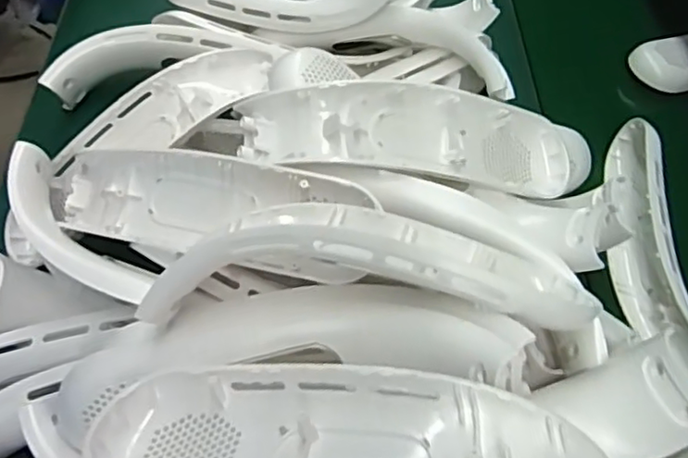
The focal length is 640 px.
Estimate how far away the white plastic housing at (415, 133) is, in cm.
36.0
